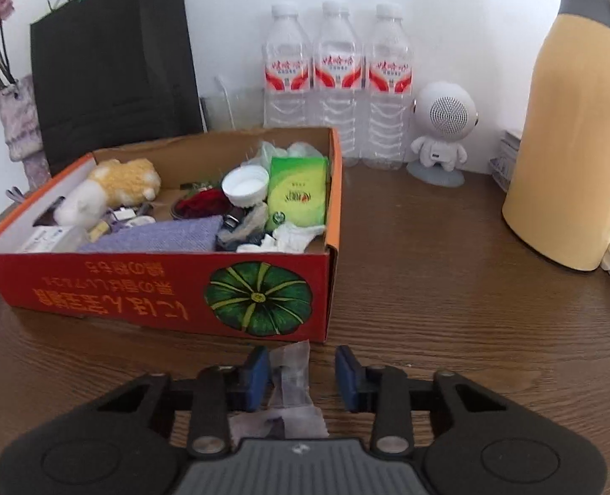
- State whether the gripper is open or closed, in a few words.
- The gripper is open.
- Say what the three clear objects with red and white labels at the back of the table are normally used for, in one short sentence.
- They are bottles used for holding drinking water.
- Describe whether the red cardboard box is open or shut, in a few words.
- Open at the top.
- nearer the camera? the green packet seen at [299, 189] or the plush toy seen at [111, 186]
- The green packet is nearer the lens.
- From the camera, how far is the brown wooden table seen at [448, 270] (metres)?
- I'd say 0.236 meters.
